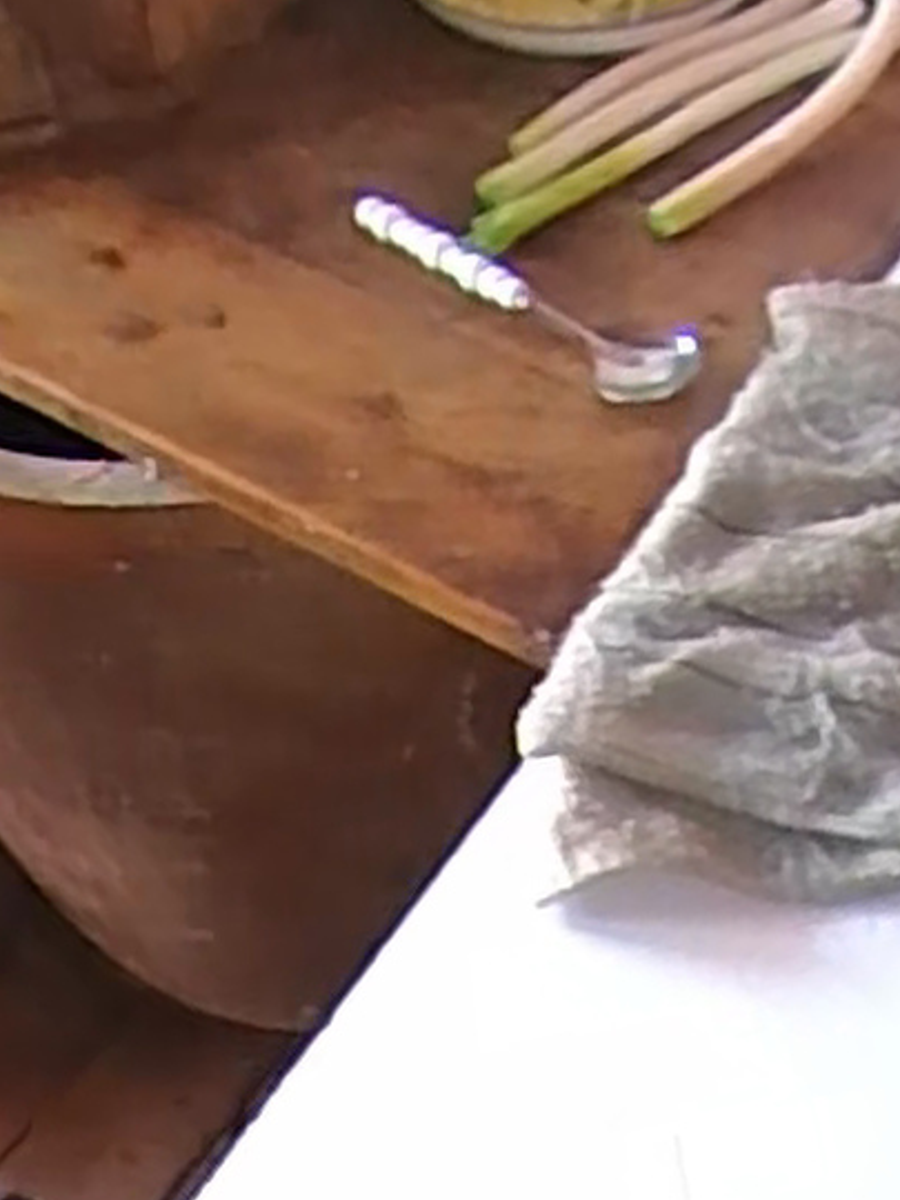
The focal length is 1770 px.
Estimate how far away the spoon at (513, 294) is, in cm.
70.4
